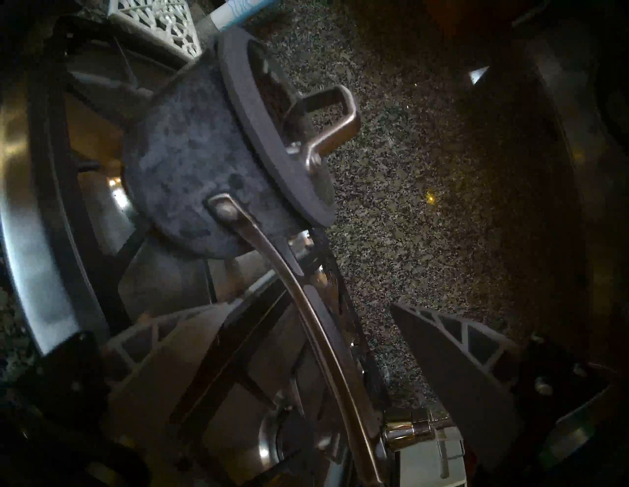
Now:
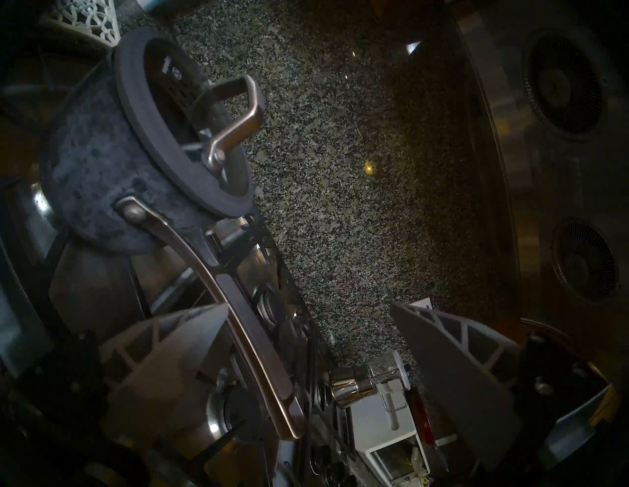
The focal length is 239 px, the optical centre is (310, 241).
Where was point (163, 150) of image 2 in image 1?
[267, 144]
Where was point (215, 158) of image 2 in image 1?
[312, 162]
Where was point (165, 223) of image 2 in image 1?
[255, 226]
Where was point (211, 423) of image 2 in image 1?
[262, 448]
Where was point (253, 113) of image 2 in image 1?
[352, 118]
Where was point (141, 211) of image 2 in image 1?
[234, 210]
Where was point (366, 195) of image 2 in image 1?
[438, 221]
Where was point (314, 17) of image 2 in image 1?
[385, 43]
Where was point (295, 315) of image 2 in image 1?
[352, 345]
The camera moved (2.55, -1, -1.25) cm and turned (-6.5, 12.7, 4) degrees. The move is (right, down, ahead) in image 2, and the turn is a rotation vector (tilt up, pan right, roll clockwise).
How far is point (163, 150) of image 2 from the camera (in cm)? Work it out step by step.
Same point in image 1: (267, 144)
Lens distortion: too large to triangulate
Depth ≈ 10.9 cm
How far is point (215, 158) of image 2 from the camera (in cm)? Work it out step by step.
Same point in image 1: (312, 162)
Lens distortion: small
With the camera's turn undone = (312, 162) rotated by (6.5, -12.7, -4) degrees = (250, 130)
Disparity in x = 250 − 215 = 35 px
Pixels from centre = 250 − 310 = -60 px
Depth = (focal length × move right − pixels from centre × move ahead) ÷ disparity = (239 × 2.55 − (-60) × (-1.25)) ÷ 35 = (609.45 − 75) ÷ 35 = 534.45 ÷ 35 = 15.3 cm
